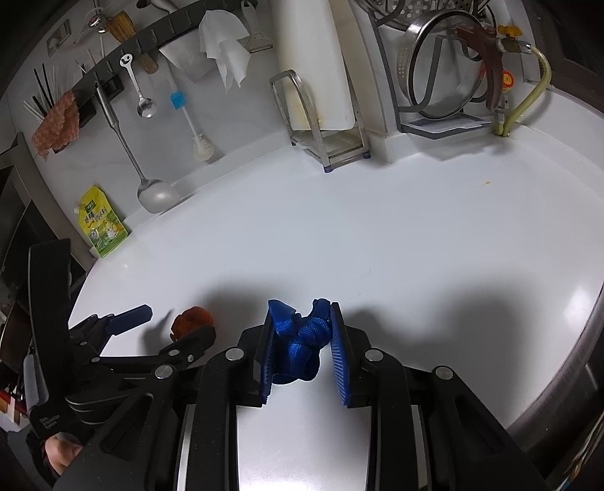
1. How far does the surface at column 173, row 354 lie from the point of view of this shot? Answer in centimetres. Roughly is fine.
12 centimetres
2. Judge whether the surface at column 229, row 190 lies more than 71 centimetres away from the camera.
Nope
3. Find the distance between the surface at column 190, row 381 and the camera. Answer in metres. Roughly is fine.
0.07 metres
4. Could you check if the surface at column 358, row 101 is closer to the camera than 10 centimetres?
Nope
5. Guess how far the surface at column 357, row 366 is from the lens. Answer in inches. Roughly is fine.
3 inches
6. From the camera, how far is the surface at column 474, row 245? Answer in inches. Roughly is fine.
7 inches
